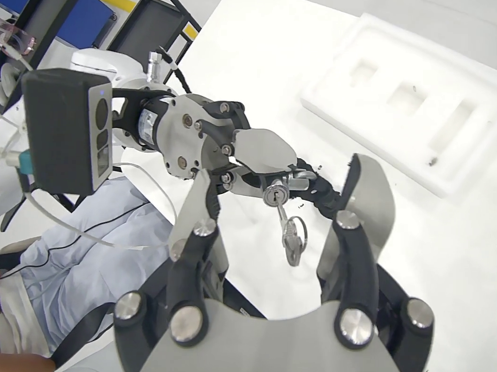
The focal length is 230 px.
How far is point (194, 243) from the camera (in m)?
0.085
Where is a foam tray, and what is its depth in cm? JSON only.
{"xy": [410, 147], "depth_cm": 36.3}
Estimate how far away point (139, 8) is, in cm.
105.7
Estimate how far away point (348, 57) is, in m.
0.420
